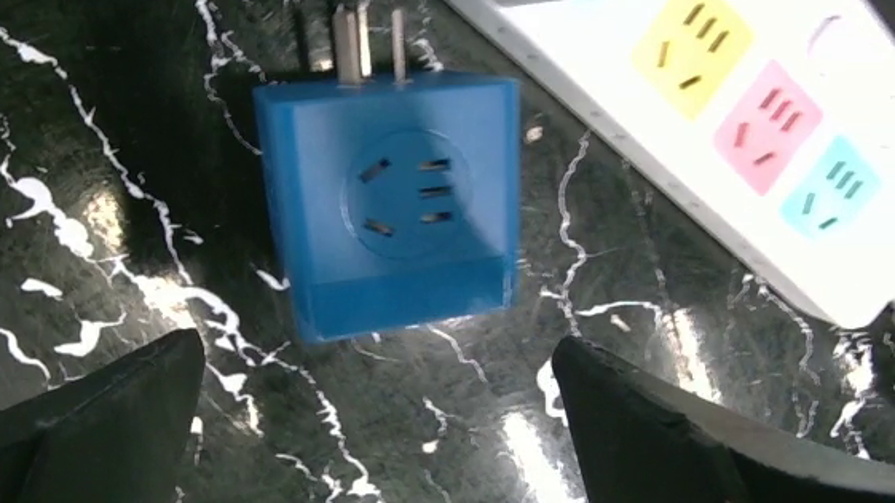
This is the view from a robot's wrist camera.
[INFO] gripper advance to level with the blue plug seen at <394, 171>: 3 centimeters.
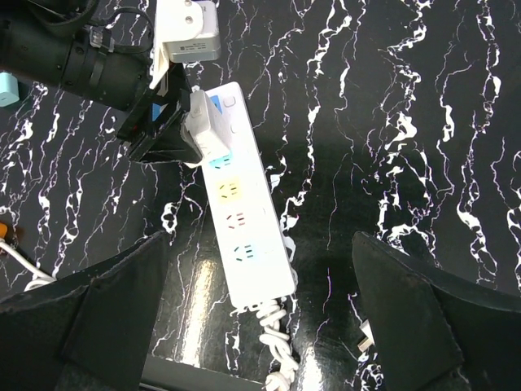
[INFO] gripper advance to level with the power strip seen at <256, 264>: 11 centimeters.
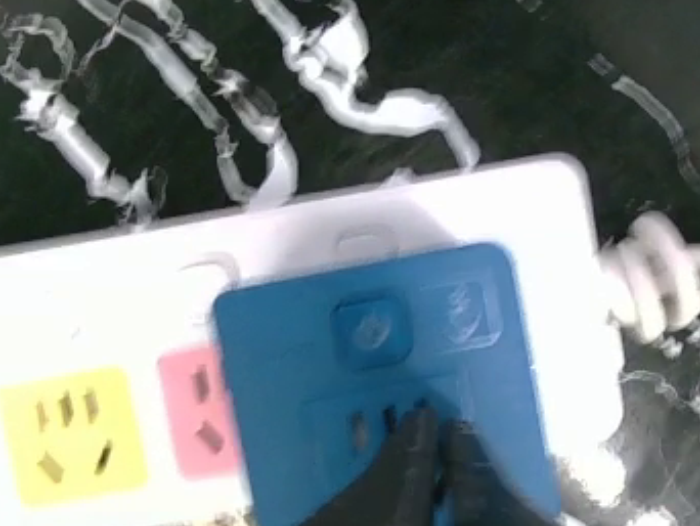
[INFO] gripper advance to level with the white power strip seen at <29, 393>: 4 centimeters.
